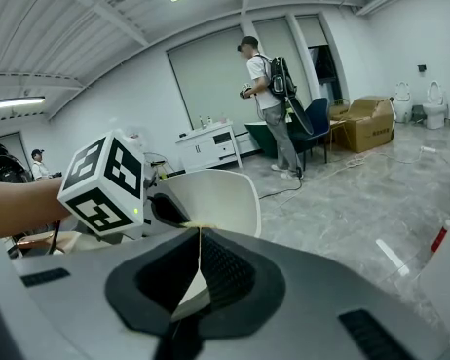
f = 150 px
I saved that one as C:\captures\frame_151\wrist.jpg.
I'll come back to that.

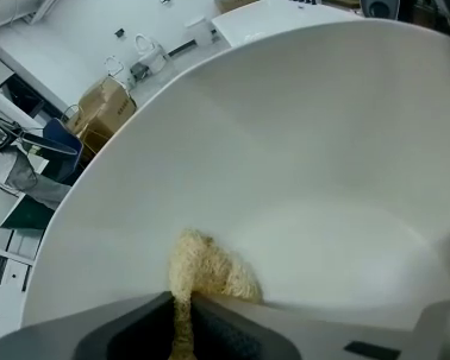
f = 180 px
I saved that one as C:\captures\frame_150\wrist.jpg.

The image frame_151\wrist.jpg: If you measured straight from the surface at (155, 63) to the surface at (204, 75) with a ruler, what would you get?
I get 1.07 m.
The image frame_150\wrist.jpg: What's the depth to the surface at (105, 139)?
It's about 1.94 m away.
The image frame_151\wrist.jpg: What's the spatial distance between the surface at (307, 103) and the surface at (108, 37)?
~3.95 m
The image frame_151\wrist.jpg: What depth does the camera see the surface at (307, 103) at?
2.63 m from the camera.
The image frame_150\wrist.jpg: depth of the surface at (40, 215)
About 1.23 m.
